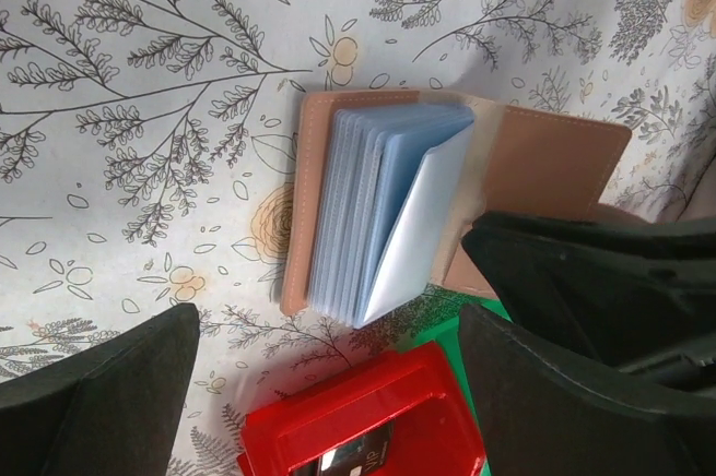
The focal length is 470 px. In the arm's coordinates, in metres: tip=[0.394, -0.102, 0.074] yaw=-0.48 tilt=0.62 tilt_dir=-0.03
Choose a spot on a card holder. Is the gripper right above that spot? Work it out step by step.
Card holder: at (541, 155)
Where the gripper would land: (249, 218)
Error right in the image ≈ 0.128 m
Error up in the image ≈ 0.012 m
Image right, in the arm's axes = (cos(yaw), sin(yaw)) = (cos(-0.48), sin(-0.48)) = (0.887, -0.462)
Image up, in the arm's axes = (-sin(yaw), cos(yaw)) = (0.462, 0.887)
Move = error right × image right + error up × image up = 0.128 × (0.887, -0.462) + 0.012 × (0.462, 0.887) = (0.119, -0.048) m
New position = tip + move = (0.394, -0.102) + (0.119, -0.048) = (0.513, -0.150) m
Length of the move = √(0.119² + (-0.048)²) = 0.128 m
Lined up (within 0.02 m)? 0.128 ≥ 0.02, so no
